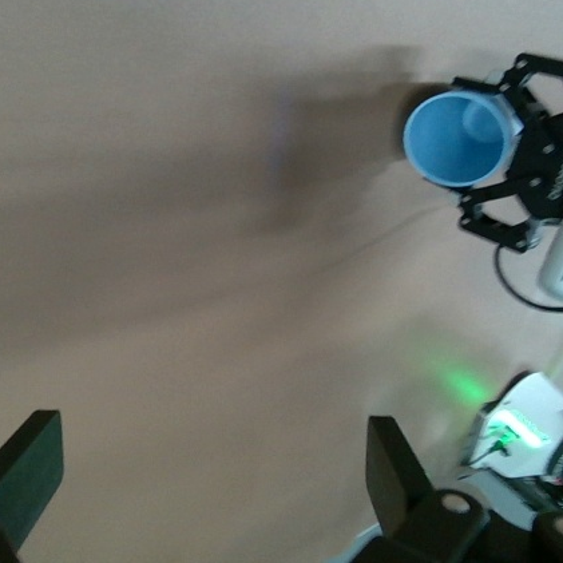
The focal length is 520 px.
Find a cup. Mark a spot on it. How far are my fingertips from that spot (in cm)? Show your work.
Where the fingertips would meet: at (215, 443), depth ≈ 16.4 cm
Cup: at (459, 139), depth ≈ 42.2 cm
Ahead = object depth - fingertip depth = 42.2 - 16.4 = 25.8 cm
Right of the fingertips ≈ 18.3 cm
Down from the fingertips ≈ -15.1 cm
Total distance = √(ahead² + right² + down²) = √(25.8² + 18.3² + (-15.1)²) = 35.1 cm
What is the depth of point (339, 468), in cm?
69.6
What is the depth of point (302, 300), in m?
0.496
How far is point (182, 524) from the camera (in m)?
0.556
